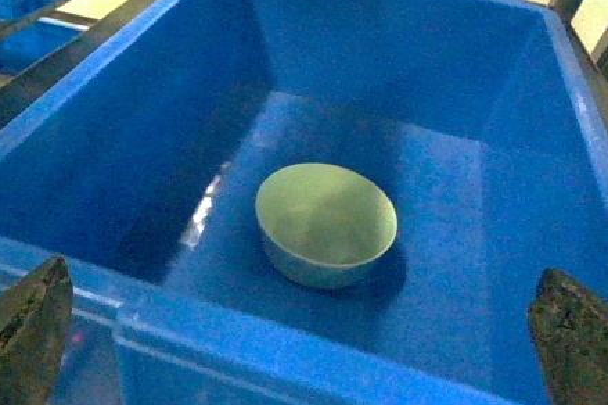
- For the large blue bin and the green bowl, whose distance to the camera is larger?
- The green bowl
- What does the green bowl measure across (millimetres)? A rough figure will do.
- Roughly 120 mm
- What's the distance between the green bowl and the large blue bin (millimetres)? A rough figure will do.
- Roughly 328 mm
